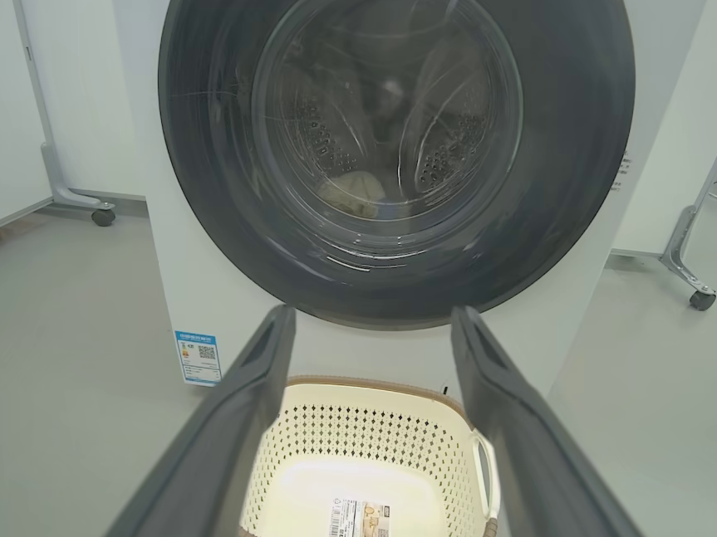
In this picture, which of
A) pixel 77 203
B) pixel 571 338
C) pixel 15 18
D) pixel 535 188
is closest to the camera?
pixel 535 188

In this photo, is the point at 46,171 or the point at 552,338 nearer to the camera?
the point at 552,338

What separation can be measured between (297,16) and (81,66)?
1.053 m

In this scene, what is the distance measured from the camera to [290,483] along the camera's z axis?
0.586 metres

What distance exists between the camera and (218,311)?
2.015 feet

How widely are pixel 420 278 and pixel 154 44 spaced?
1.302 feet

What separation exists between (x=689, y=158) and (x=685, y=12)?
923 millimetres

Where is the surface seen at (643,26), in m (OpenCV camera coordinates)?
(0.277, -0.237, 0.370)

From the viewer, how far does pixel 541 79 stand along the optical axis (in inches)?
15.71

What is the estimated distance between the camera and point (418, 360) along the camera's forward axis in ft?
2.018

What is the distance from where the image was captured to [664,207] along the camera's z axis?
1132 mm

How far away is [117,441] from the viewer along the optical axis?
0.638 m

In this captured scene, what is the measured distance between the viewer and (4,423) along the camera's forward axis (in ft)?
2.147

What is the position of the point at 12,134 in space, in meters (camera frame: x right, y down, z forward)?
(-0.977, -0.380, 1.124)

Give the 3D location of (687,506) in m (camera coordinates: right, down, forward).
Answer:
(0.491, 0.358, 0.579)

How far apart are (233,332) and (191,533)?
0.600 meters

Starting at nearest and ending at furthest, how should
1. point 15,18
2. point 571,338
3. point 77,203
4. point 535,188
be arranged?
point 535,188, point 571,338, point 15,18, point 77,203

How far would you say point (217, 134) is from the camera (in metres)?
0.460

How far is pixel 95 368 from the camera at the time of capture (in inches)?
30.42

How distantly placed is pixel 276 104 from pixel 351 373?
406 millimetres

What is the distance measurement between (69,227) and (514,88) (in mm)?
1398

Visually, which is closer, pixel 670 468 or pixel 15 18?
pixel 670 468

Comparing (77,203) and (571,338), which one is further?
(77,203)
